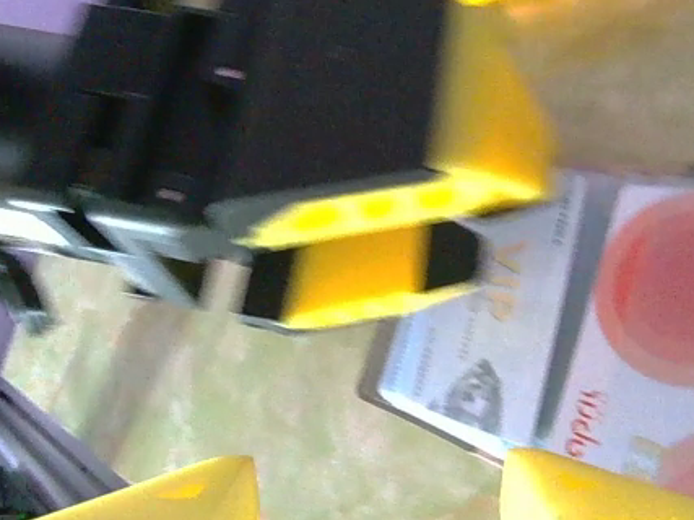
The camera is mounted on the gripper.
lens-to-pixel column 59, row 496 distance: 451mm.
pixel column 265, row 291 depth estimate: 194mm.
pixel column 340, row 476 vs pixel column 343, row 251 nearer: Pixel column 343, row 251.
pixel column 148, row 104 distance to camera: 111mm.
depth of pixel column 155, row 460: 364mm.
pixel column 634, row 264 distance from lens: 179mm.
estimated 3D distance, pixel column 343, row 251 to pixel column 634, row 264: 85mm.
